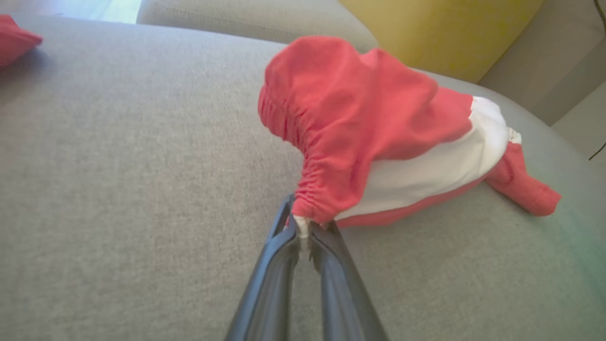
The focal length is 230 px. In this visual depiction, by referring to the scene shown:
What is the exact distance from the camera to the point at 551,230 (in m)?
0.206

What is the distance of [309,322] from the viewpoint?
10.4 centimetres

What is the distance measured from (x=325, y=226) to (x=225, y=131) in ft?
0.340

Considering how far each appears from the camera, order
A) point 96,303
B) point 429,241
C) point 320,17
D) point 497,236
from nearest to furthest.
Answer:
point 96,303
point 429,241
point 497,236
point 320,17

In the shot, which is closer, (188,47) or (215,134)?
(215,134)

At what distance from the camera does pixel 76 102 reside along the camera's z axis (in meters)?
0.139

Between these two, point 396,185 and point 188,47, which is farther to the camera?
point 188,47

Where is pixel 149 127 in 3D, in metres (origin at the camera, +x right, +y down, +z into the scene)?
(-0.095, -0.033, 0.142)

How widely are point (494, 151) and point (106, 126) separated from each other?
9.40 inches

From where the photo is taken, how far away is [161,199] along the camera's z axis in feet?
0.380

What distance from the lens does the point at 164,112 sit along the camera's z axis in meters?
0.153

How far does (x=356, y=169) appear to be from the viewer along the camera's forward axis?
89 mm

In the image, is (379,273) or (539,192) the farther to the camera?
(539,192)

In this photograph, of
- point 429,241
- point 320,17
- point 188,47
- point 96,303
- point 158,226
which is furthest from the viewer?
point 320,17

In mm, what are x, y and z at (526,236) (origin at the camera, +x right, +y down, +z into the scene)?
(187, 48, 187)

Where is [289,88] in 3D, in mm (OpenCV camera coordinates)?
(-5, -36, 91)

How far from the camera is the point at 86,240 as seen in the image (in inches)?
3.76

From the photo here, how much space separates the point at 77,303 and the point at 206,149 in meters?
0.093

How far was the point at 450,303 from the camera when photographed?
131 mm

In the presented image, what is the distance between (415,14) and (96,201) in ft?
2.345

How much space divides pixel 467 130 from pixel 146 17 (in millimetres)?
538

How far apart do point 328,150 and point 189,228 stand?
0.253ft

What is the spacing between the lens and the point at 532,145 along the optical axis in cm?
33.4
